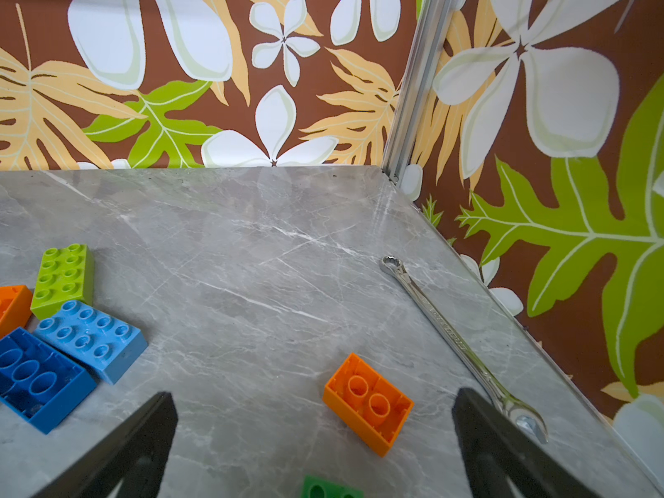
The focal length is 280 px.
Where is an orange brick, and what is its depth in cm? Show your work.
Location: (361, 396)
Endpoints: (349, 426), (387, 381)
Span in the image = √((387 - 349)² + (426 - 381)²) = 59 px
Actual span ≈ 3.6 cm
Depth = focal length · actual span / span in the image = 280 · 3.6 / 59 = 17.1 cm
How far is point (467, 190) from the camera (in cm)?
38.5
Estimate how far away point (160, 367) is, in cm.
20.1
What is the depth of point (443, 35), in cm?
40.4
